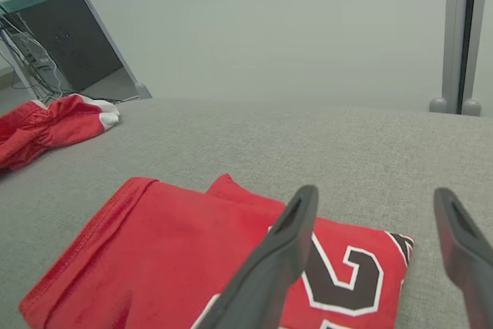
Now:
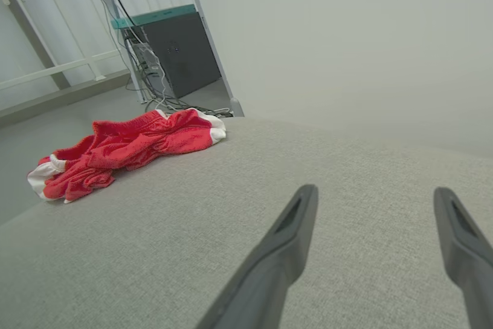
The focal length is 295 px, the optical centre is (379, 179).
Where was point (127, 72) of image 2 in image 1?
[11, 69]
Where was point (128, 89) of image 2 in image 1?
[16, 88]
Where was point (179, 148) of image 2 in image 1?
[66, 139]
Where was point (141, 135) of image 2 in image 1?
[18, 130]
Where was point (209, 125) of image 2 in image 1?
[98, 110]
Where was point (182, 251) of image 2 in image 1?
[73, 238]
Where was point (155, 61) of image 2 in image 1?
[42, 52]
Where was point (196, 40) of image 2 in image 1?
[87, 23]
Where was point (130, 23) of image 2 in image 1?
[0, 11]
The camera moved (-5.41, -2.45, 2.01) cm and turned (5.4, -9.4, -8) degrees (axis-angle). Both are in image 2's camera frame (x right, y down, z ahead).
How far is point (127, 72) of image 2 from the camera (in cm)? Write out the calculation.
Match in image 1: (11, 69)
Lens distortion: too large to triangulate
Depth ≈ 260.9 cm
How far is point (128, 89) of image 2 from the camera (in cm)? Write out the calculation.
Match in image 1: (16, 88)
Lens distortion: too large to triangulate
Depth ≈ 243.7 cm
